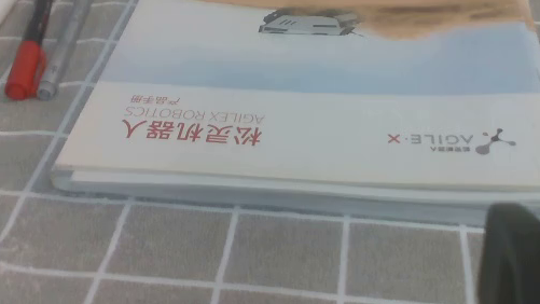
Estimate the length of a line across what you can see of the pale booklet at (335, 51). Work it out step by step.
True size ≈ 21.2 cm
Edge pixels: (113, 53), (538, 51)
Size in pixels = √((538 - 113)² + (53 - 51)²) = 425 px
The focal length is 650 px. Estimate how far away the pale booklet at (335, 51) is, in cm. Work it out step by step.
Distance = focal length × true size / size in pixels = 650 × 21.2 / 425 = 32.4 cm
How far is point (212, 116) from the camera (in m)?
0.298
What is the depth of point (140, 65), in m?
0.328
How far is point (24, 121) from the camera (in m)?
0.329
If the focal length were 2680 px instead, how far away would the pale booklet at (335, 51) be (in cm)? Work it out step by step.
Distance = focal length × true size / size in pixels = 2680 × 21.2 / 425 = 133.7 cm
